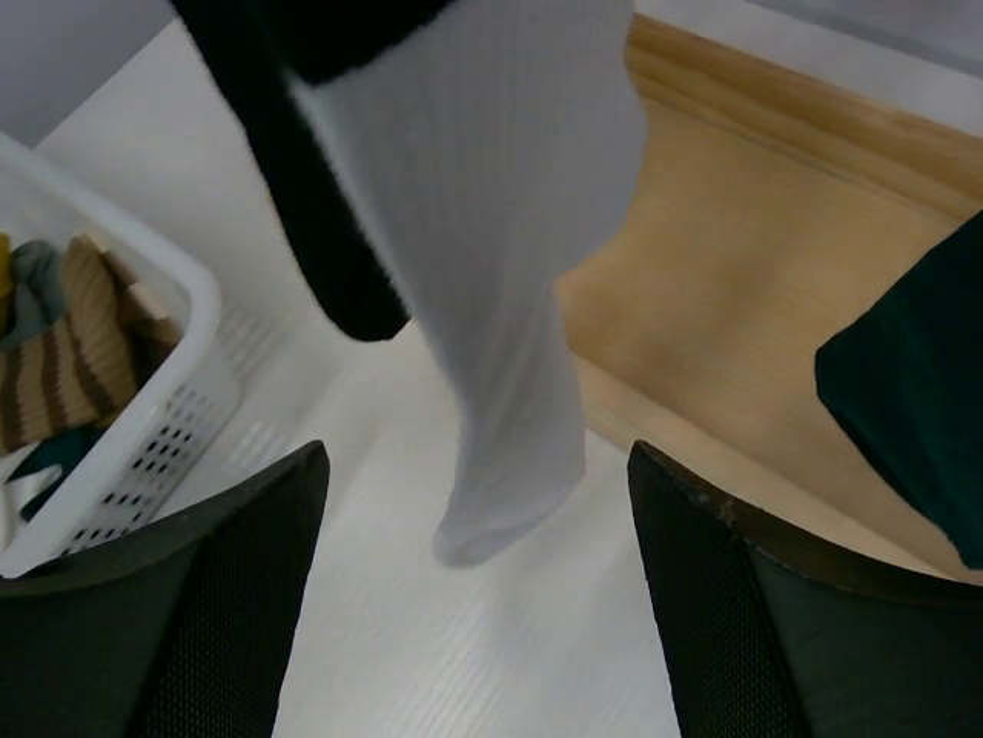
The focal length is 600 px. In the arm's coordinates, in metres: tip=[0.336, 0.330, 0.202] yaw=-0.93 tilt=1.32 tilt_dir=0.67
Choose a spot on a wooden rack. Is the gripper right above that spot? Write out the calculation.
Wooden rack: pixel (738, 262)
Spot straight below the gripper: (525, 562)
Gap right in the picture ≈ 0.132 m
Gap up in the picture ≈ 0.167 m
Picture right, in the arm's axes = (cos(yaw), sin(yaw)) = (cos(-0.93), sin(-0.93)) = (0.598, -0.802)
Picture up, in the arm's axes = (-sin(yaw), cos(yaw)) = (0.802, 0.598)
Move = gap right × picture right + gap up × picture up = 0.132 × (0.598, -0.802) + 0.167 × (0.802, 0.598) = (0.213, -0.006) m
Target = tip + move = (0.336, 0.330) + (0.213, -0.006) = (0.549, 0.324) m
Length of the move = √(0.213² + (-0.006)²) = 0.213 m
Lined up (within 0.02 m)? 0.213 ≥ 0.02, so no
